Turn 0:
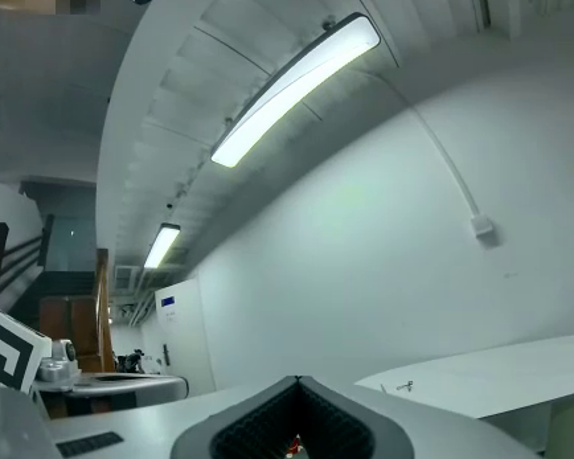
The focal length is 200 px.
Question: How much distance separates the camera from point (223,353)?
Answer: ~1.99 meters.

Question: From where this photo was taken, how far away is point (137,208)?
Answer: ~1.88 meters.

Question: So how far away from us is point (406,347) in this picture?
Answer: ~0.83 meters.

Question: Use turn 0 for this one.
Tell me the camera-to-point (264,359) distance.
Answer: ~1.51 meters.

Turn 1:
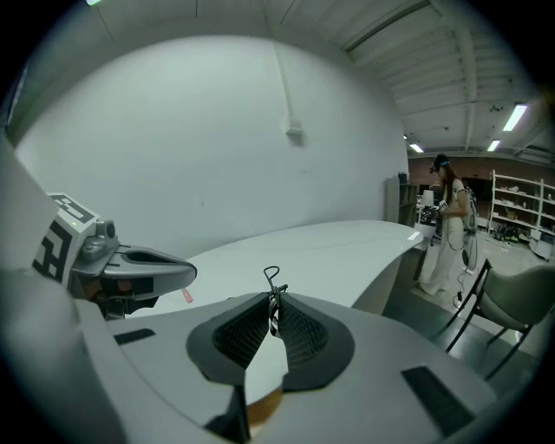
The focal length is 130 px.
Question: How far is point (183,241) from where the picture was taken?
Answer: ~0.57 meters.

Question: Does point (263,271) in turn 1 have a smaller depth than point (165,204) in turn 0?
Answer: Yes.

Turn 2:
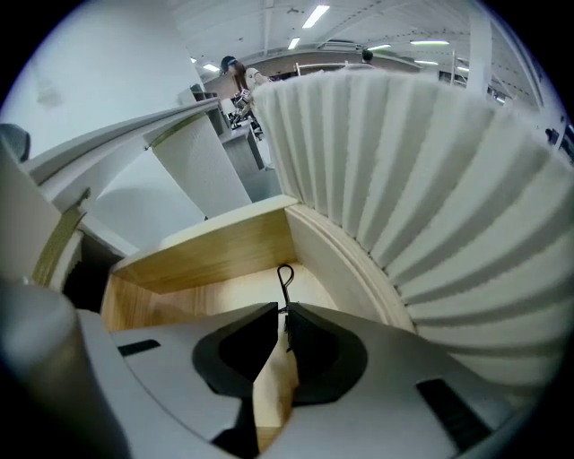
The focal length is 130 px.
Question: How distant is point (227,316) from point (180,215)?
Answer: ~0.92 meters.

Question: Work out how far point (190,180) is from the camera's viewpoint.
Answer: ~0.49 meters.

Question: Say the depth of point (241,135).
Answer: ~1.08 meters.

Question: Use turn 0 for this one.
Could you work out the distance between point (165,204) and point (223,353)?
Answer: ~1.77 meters.

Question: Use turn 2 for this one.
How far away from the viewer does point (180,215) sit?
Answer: ~0.73 meters.

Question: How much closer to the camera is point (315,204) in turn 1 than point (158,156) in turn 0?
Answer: 0.69 meters.

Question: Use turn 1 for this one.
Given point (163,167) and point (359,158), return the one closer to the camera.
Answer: Point (163,167).

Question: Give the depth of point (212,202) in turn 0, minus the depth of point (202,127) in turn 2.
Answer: 1.81 meters.

